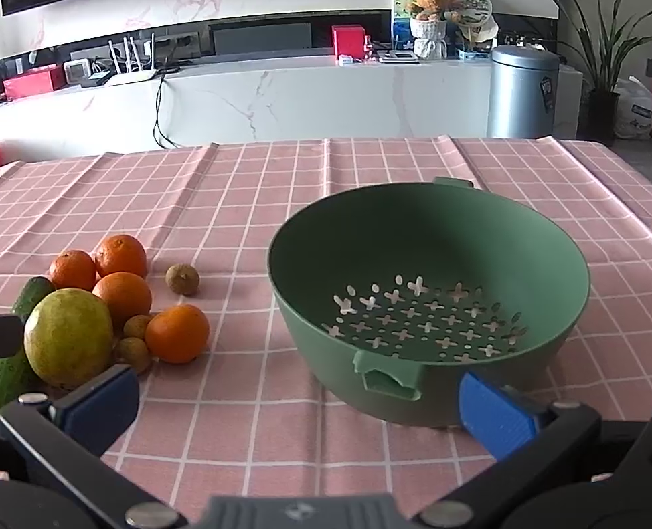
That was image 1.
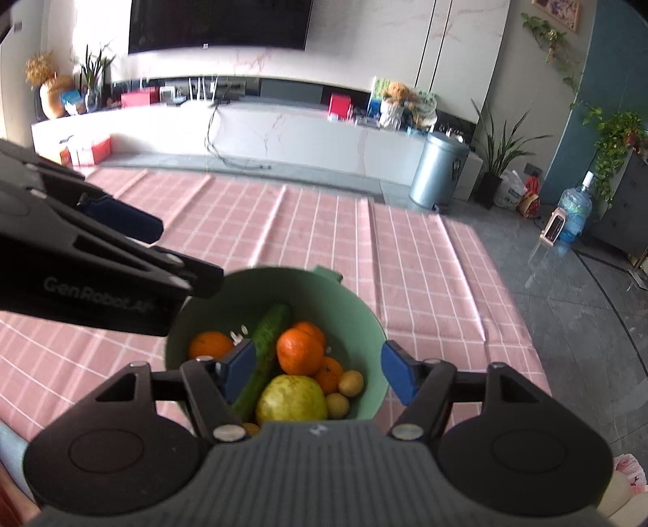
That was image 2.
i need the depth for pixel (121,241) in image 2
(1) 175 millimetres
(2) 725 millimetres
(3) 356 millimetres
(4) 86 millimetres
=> (4)
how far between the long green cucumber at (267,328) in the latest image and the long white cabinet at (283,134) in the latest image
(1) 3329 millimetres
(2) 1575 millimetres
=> (2)
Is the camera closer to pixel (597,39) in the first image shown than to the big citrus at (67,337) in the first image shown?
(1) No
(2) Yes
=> (1)
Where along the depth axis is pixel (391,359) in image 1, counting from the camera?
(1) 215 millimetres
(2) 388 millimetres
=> (1)
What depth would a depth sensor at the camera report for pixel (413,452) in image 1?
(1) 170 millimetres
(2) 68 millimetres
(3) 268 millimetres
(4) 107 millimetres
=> (3)
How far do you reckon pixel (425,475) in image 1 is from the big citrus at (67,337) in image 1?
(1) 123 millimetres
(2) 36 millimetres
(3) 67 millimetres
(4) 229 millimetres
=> (4)
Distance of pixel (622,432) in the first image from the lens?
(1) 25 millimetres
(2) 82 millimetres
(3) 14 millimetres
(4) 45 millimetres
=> (2)
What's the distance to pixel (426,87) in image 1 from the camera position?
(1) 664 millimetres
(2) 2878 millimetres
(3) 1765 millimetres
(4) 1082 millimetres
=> (3)
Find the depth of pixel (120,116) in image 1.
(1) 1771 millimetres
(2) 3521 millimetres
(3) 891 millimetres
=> (1)
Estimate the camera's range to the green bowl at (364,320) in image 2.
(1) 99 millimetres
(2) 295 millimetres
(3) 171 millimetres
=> (2)
